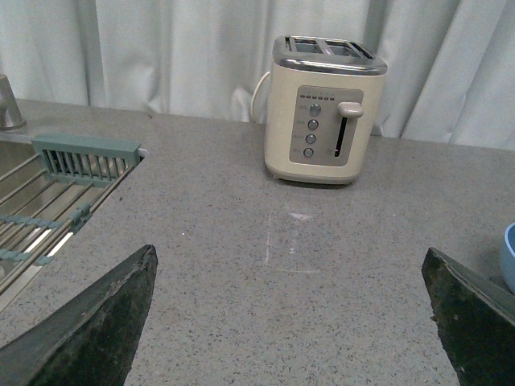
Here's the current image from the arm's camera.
What's the distance between the gripper's fingertips and the toaster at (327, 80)? (Unit: centimeters)
Answer: 35.1
What's the distance between the gripper's fingertips and the blue bowl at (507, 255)? (Unit: centimeters)
Answer: 33.7
